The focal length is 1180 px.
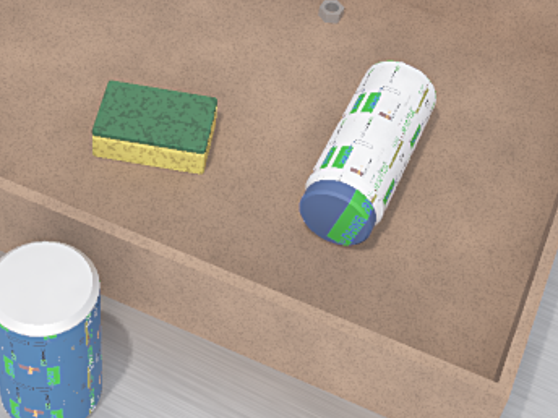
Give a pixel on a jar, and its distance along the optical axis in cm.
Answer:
(367, 153), 85.5 cm

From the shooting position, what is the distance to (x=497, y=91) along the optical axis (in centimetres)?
99.2

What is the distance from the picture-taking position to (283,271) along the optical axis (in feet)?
2.81

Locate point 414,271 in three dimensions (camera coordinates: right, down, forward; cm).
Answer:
(9.8, 4.5, 86.8)

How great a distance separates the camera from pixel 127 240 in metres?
0.77

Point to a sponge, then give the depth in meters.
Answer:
[154,127], 0.890 meters

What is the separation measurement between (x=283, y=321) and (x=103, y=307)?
0.14 meters

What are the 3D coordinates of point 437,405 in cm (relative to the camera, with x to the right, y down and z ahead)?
(10.0, 12.4, 76.2)

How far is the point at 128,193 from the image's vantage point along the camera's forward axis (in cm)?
88.7

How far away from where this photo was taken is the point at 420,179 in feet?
3.03

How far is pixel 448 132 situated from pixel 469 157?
30mm

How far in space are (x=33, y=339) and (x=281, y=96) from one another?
362mm

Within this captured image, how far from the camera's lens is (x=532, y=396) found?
817 mm

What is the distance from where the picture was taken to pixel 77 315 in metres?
0.68

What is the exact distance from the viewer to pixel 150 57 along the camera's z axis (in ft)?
3.21
